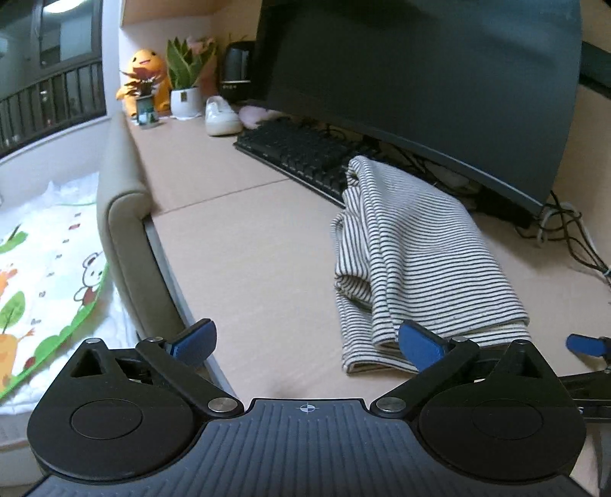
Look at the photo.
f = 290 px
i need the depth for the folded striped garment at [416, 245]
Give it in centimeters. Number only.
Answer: 22.0
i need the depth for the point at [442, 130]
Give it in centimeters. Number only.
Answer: 33.0
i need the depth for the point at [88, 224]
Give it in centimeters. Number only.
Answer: 84.7
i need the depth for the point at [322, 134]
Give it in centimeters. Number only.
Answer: 53.7
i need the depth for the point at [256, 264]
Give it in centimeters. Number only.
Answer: 29.3
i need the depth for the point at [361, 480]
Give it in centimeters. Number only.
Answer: 3.9
